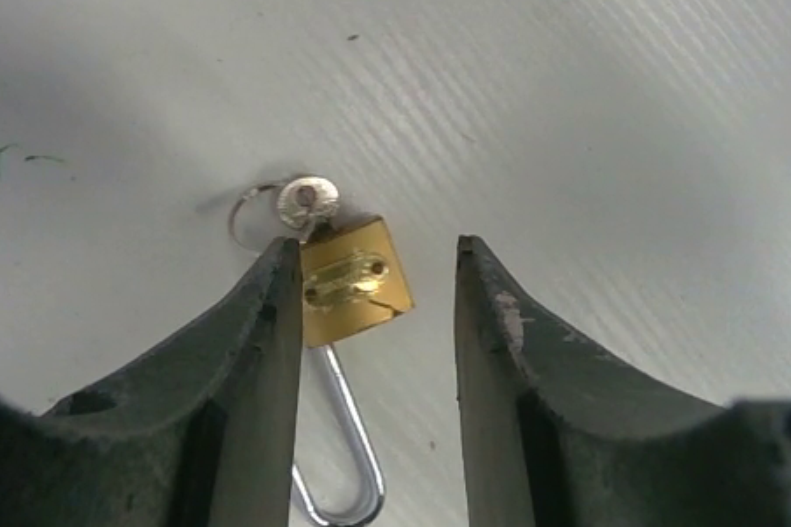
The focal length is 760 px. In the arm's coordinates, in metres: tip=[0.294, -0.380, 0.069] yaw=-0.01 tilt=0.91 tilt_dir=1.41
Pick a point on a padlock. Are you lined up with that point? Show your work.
Padlock: pixel (354, 288)
Spot straight below the gripper: (346, 232)
Offset right in the image ≈ 0.001 m
Offset up in the image ≈ -0.015 m
Image right, in the arm's axes = (cos(yaw), sin(yaw)) = (cos(-0.01), sin(-0.01)) = (1.000, -0.010)
Image up, in the arm's axes = (-sin(yaw), cos(yaw)) = (0.010, 1.000)
Move = offset right × image right + offset up × image up = 0.001 × (1.000, -0.010) + (-0.015) × (0.010, 1.000) = (0.001, -0.015) m
Goal = tip + move = (0.294, -0.380) + (0.001, -0.015) = (0.295, -0.395) m
Distance to move = √(0.001² + (-0.015)²) = 0.015 m
Lined up (within 0.02 m)? 0.015 < 0.02, so yes
